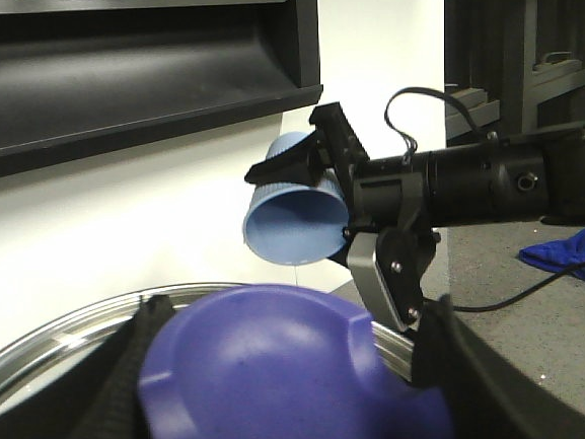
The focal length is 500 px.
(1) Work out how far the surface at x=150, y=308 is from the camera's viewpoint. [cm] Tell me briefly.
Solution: 10.0 cm.
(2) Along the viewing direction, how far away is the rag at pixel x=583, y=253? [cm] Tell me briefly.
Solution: 74.0 cm.
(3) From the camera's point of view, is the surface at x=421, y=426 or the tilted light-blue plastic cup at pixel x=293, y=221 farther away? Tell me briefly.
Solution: I'd go with the tilted light-blue plastic cup at pixel x=293, y=221.
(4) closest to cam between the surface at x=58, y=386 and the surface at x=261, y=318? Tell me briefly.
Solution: Should be the surface at x=58, y=386.
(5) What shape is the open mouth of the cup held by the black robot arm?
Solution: Round
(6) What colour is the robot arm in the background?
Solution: The robot arm is black.
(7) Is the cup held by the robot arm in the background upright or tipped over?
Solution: Tipped over
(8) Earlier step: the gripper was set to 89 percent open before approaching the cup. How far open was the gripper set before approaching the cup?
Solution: 89 percent
